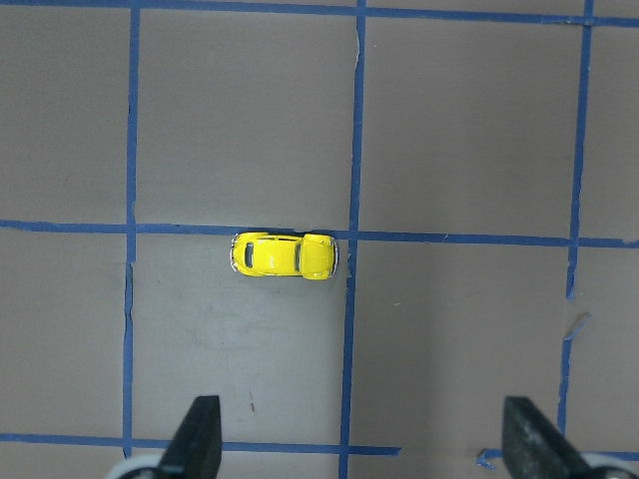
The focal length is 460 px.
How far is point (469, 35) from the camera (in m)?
0.496
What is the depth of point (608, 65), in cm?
49.8
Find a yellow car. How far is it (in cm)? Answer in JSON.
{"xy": [310, 256], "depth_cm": 47.5}
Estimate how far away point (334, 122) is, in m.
0.500
